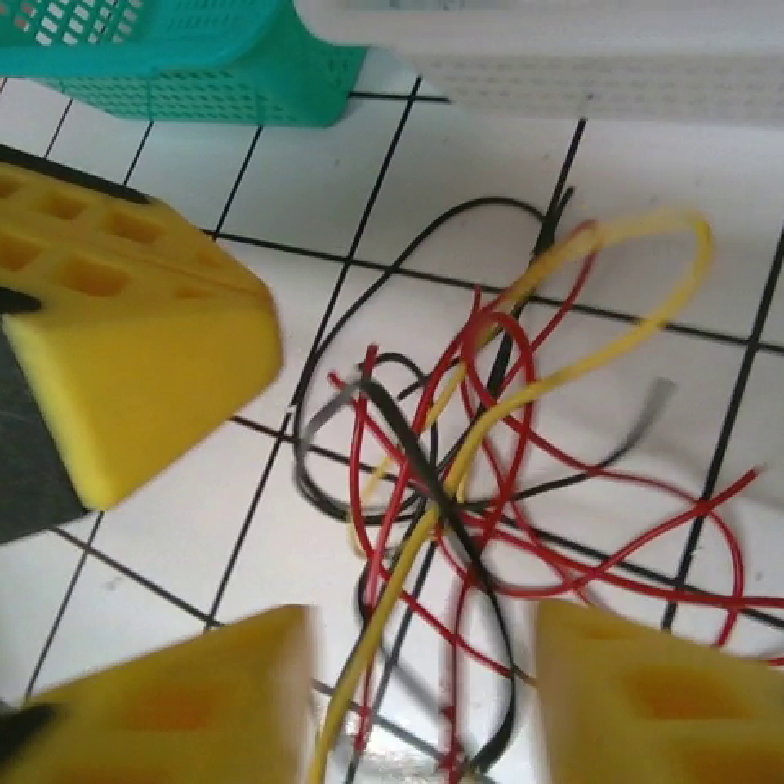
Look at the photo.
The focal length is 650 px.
Q: If this photo were printed on thin paper, held up to a light and viewed from the back, on which side would the teal basket at pixel (206, 61) be: right or left?
A: Right.
Q: Which way should the white basket at pixel (523, 41) slide to reach the nearer side edge of the photo, left or right?
A: Right.
